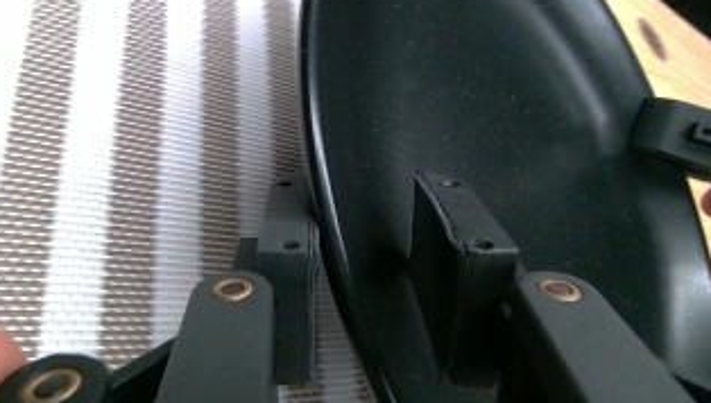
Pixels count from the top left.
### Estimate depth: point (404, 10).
Around 14.2 centimetres.

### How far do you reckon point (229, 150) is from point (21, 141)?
Around 5.1 centimetres.

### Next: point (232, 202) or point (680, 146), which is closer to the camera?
Point (232, 202).

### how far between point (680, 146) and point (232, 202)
Around 18.7 centimetres.

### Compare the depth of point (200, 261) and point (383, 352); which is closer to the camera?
Point (383, 352).

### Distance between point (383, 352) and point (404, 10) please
Around 10.2 centimetres.

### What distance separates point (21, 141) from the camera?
Around 10.3 centimetres.

